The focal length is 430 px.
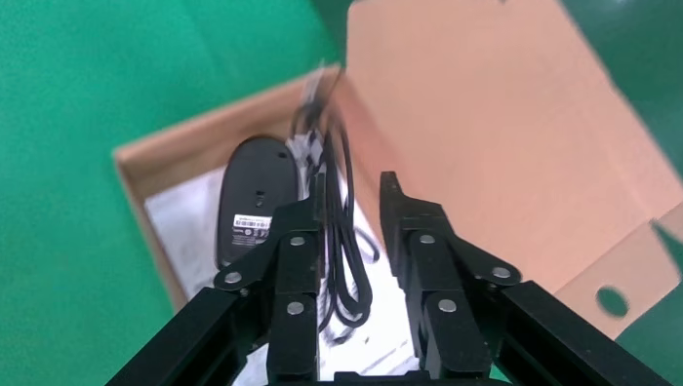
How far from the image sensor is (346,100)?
35.0 cm

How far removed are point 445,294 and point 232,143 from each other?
275mm

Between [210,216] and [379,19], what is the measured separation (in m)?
0.22

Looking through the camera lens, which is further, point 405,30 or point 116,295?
point 405,30

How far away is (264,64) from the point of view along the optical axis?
384 millimetres

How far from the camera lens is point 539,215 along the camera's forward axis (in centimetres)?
35.6

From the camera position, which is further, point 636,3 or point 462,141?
point 636,3

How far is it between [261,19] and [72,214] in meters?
0.24

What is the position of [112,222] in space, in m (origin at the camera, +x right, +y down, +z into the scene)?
(-0.169, 0.022, 0.308)

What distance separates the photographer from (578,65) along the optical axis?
0.42 m

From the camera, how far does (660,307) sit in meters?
0.37

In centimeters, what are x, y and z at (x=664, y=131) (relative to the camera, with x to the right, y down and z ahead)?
(31.6, -6.1, 42.1)

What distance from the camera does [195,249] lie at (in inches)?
12.54

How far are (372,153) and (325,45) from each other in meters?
0.13

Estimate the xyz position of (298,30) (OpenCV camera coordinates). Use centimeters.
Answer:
(-4.2, -15.7, 40.5)

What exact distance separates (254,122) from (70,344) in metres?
0.20

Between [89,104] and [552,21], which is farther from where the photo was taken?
[552,21]

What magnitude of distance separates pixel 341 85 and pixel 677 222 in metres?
0.33

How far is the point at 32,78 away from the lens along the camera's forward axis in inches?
12.58

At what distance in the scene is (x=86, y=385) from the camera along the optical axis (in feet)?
0.90

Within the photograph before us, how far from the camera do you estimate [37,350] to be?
10.67 inches
